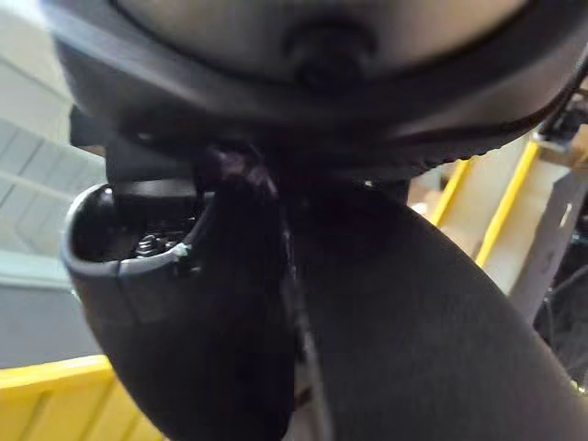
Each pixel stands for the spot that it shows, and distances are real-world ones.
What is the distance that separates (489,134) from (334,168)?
1.39 inches

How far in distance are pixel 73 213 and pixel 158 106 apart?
0.03 m

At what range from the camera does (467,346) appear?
0.05 m

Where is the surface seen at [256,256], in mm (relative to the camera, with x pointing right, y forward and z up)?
(-10, 64, -7)

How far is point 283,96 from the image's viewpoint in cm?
5.3

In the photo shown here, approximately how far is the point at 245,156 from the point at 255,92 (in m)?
0.01

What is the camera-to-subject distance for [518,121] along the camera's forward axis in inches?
2.42

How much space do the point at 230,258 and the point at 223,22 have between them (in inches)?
1.68

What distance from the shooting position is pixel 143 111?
0.06 meters

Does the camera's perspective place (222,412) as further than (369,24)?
Yes

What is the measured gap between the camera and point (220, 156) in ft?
0.20

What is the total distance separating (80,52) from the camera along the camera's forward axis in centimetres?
5.0

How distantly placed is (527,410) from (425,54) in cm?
6.3

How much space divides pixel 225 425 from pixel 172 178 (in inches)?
2.37

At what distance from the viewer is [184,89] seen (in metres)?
0.05

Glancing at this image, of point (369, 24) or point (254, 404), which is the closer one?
point (369, 24)

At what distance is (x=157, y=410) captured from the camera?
63mm

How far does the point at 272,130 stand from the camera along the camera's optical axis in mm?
57

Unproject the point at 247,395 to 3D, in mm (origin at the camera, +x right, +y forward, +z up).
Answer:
(-12, 65, -40)

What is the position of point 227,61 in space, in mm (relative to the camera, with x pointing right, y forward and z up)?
(-13, 50, 29)
